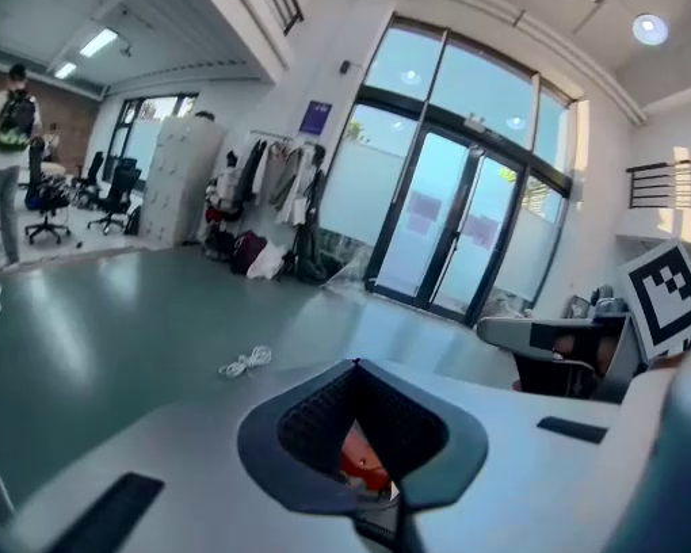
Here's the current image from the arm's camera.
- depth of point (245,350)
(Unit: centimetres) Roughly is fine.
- That's 107 cm.
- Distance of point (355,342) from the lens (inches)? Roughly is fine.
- Close to 61 in.
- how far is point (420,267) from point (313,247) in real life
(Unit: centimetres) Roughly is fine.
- Approximately 147 cm.
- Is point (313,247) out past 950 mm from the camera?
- yes
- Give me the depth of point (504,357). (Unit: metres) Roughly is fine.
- It's roughly 2.09 m from the lens.
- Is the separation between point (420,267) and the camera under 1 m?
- no
